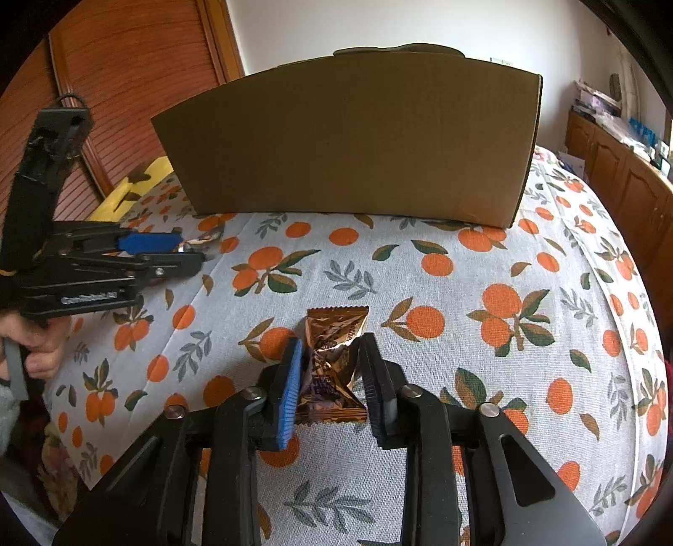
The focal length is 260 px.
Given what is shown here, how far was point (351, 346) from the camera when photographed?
0.365 feet

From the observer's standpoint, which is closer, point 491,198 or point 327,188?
point 491,198

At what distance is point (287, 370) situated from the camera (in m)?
0.089

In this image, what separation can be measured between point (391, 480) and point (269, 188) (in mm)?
212

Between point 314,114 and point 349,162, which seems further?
point 349,162

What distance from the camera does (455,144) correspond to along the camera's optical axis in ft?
0.427

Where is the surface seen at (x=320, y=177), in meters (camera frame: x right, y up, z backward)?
(-0.007, 0.074, -0.179)

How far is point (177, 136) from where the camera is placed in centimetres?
17.1

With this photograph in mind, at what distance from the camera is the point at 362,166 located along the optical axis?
6.43 inches

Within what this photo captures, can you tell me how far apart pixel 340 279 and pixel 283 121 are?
11.2 cm

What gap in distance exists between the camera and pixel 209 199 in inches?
8.97

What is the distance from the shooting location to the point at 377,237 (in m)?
0.179

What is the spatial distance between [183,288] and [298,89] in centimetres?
16.3

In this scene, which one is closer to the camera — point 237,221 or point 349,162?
point 349,162

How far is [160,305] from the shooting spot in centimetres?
17.0

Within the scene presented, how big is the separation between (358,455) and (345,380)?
0.116 feet

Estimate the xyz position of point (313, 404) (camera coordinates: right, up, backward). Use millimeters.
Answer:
(-6, -50, -94)
